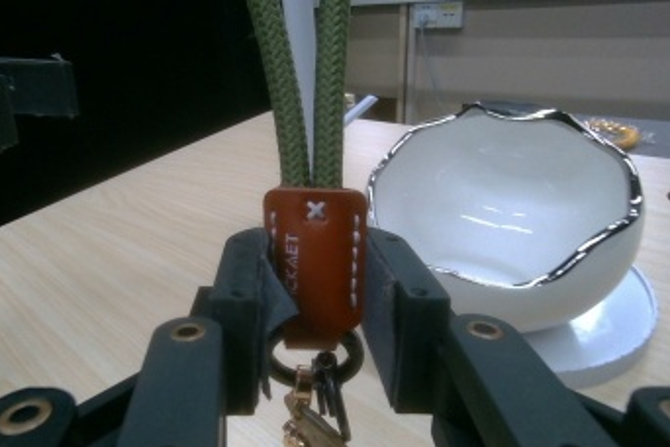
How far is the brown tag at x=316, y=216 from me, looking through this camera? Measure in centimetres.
7.8 cm

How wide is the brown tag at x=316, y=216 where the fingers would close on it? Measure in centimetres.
1.8 cm

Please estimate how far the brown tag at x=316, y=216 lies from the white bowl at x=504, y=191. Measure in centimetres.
23.8 cm

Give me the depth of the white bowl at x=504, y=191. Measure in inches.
10.6 in

